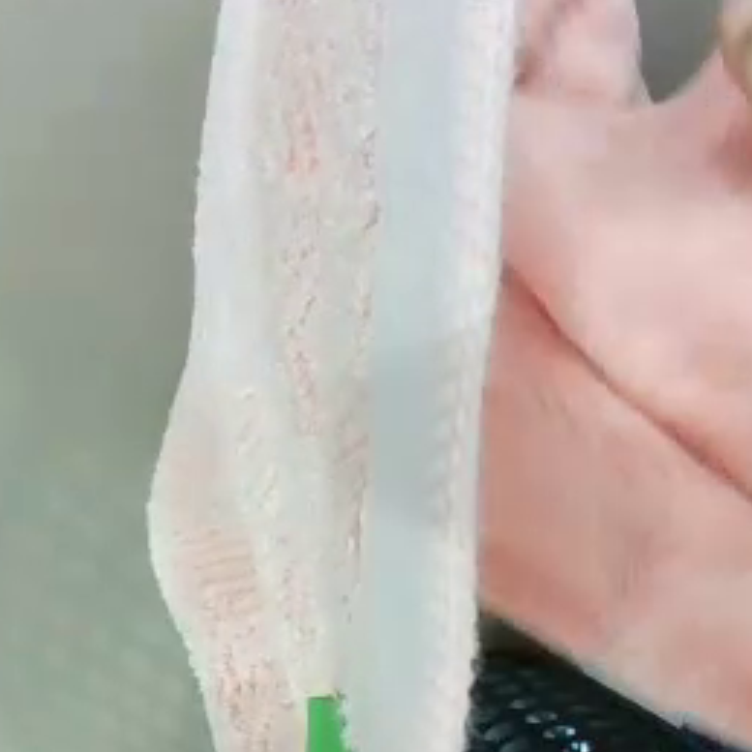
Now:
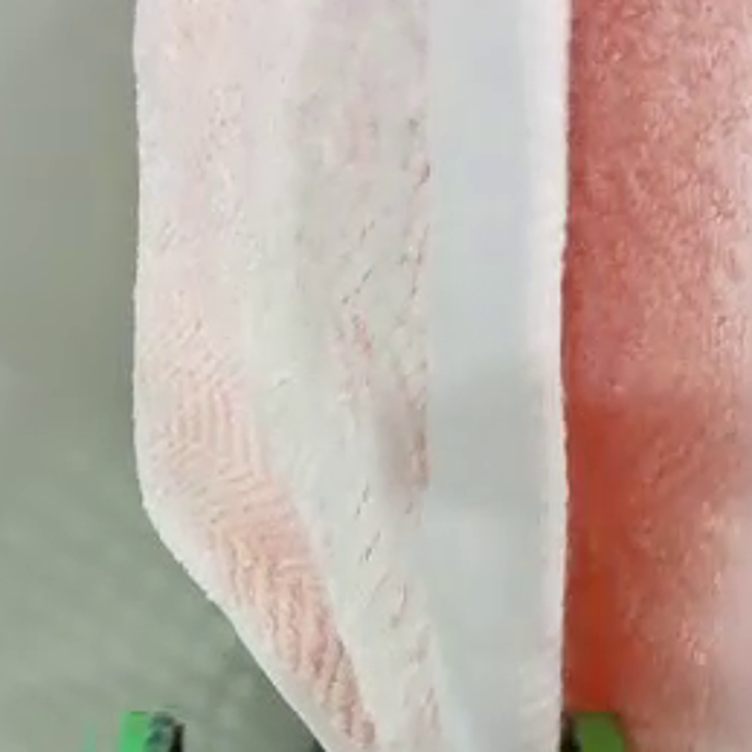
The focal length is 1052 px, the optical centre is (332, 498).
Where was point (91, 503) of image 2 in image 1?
[104, 510]
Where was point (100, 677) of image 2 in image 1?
[109, 686]
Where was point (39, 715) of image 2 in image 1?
[47, 723]
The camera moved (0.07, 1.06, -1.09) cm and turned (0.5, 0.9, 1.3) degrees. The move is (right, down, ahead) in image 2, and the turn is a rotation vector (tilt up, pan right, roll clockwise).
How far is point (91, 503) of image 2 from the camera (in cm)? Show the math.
Same point in image 1: (104, 510)
Lens distortion: small
Without the rotation = (104, 510) rotated by (-0.5, -0.9, -1.3) degrees = (87, 525)
Parallax in y = 525 - 503 = 22 px
Pixels from centre = 525 - 498 = 27 px
Depth = (focal length * move down - pixels from centre * move ahead) / parallax = (1052 * 1.06 - 27 * (-1.09)) / 22 = (1115.12 - (-29.43)) / 22 = 1144.55 / 22 = 52.0 cm
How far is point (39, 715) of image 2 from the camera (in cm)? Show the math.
Same point in image 1: (47, 723)
Lens distortion: too large to triangulate
Depth by eye ~ 53.5 cm
